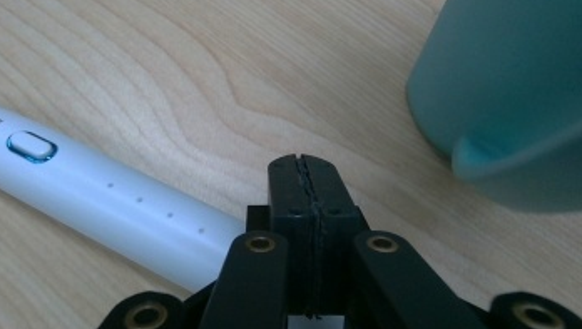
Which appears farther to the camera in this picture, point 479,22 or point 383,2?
point 383,2

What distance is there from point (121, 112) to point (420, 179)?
11.6 cm

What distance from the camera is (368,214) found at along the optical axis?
0.130 meters

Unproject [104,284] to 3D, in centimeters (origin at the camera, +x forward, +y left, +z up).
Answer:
(11.2, 6.0, -3.9)

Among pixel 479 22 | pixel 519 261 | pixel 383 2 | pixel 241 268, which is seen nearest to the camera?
pixel 241 268

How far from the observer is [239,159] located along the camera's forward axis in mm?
133

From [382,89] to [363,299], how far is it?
0.103 m

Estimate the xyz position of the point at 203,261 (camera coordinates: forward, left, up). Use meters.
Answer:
(0.086, 0.021, -0.023)

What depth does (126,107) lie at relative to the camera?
13.7 cm

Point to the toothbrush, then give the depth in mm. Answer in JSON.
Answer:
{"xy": [81, 182], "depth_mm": 112}

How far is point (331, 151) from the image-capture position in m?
0.139

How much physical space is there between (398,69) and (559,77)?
75 millimetres

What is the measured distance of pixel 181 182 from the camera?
0.128 metres

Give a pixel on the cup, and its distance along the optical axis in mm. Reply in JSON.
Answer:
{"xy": [530, 69], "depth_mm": 89}

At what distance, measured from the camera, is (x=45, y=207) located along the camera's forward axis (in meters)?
0.113

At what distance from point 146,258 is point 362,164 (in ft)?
0.268

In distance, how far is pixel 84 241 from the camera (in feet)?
0.383

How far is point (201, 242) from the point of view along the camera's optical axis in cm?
8.7

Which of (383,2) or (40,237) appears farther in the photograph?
(383,2)
